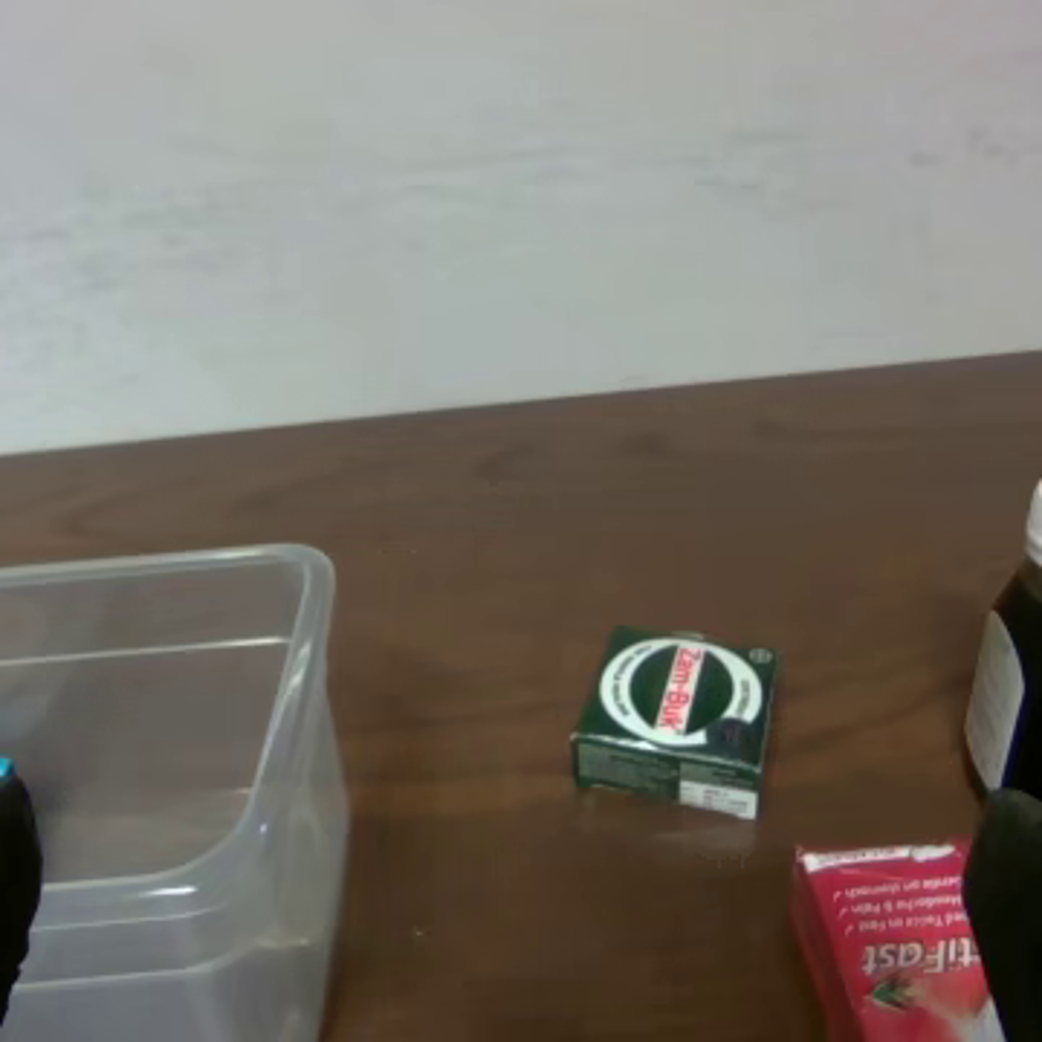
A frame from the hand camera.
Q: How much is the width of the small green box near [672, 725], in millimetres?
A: around 60 mm
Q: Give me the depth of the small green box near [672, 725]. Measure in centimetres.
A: around 31.5 cm
